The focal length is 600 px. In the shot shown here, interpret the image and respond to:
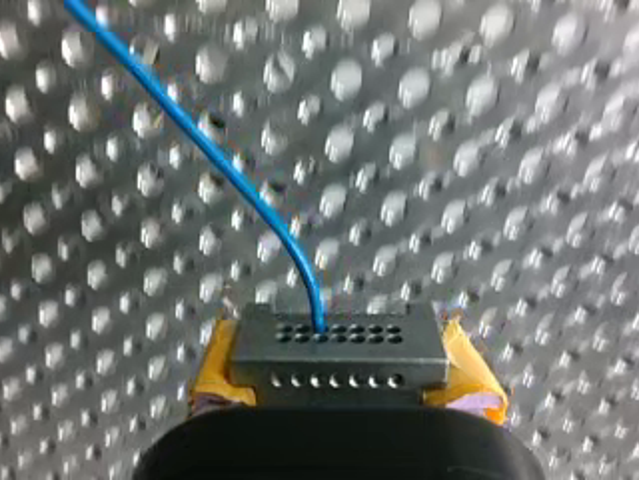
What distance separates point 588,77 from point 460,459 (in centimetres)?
13.6

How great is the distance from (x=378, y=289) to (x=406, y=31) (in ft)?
0.278

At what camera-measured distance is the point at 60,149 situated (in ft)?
0.645

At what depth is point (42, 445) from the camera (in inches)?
10.25

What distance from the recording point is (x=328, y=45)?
0.175m

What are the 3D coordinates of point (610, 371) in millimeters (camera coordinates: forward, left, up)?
(216, -105, -47)

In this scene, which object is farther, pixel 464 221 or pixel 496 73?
pixel 464 221

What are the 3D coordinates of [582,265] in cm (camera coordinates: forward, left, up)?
(19.9, -8.7, -0.8)

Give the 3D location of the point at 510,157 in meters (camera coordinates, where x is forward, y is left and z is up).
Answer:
(0.185, -0.059, 0.025)

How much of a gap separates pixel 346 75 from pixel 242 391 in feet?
0.334

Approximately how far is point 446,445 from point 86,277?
17.3cm

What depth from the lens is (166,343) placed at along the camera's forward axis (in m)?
0.228

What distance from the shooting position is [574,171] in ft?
0.607

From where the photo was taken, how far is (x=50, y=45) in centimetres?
18.2

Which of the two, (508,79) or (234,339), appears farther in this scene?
(508,79)

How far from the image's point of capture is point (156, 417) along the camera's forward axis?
9.65 inches

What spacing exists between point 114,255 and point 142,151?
0.041 metres

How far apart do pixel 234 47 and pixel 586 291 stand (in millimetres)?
139

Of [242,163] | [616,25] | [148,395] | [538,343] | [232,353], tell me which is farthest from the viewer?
[148,395]

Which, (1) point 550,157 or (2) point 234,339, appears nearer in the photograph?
(2) point 234,339

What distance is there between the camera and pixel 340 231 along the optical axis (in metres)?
0.201

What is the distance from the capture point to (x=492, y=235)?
0.197m

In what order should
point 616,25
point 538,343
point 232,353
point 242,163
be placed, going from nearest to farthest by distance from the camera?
point 232,353
point 616,25
point 242,163
point 538,343
